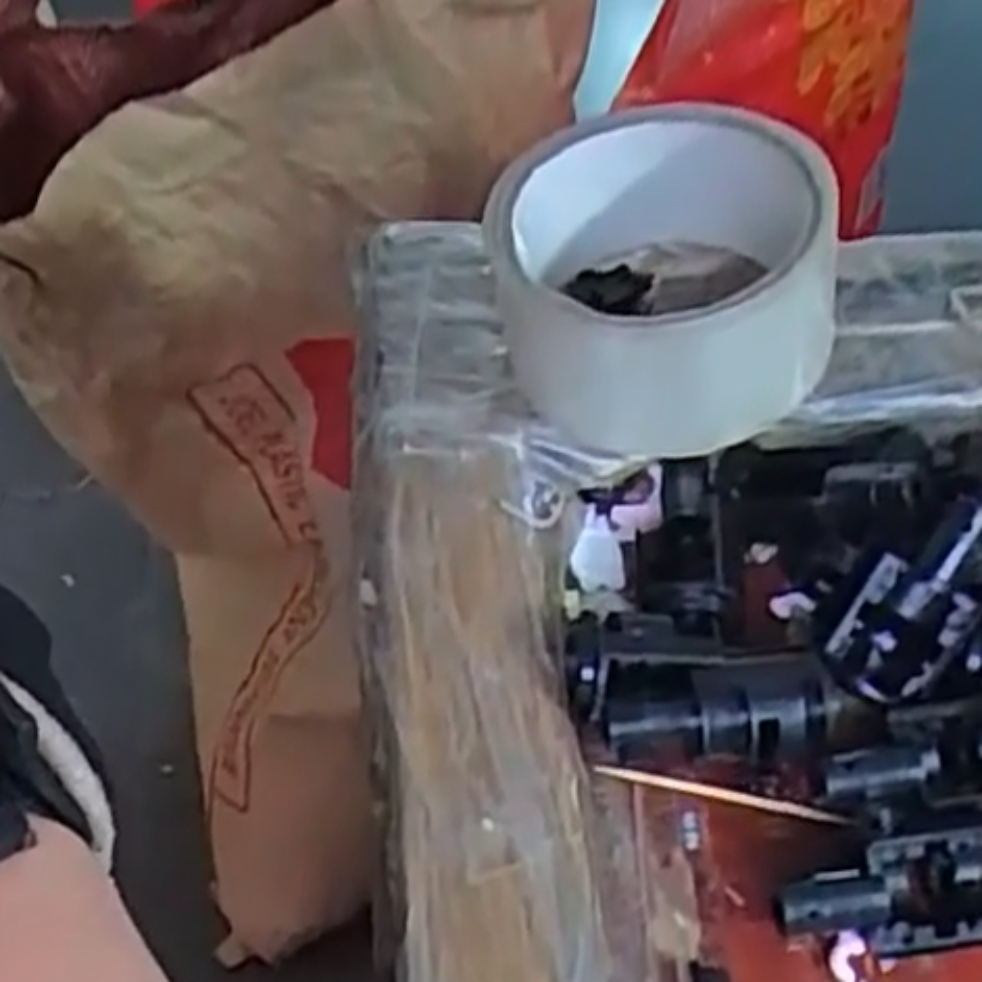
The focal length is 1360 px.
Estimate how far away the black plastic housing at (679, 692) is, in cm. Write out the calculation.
Opposite edges: (569, 683), (819, 683)
Physical size ≈ 6.0 cm
Size in pixels = 819 - 569 = 250 px
Distance from the camera = focal length · physical size / size in pixels = 1360 · 6.0 / 250 = 32.6 cm
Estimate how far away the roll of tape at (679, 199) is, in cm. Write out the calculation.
Opposite edges: (484, 242), (838, 242)
Physical size ≈ 9.7 cm
Size in pixels = 838 - 484 = 354 px
Distance from the camera = focal length · physical size / size in pixels = 1360 · 9.7 / 354 = 37.3 cm
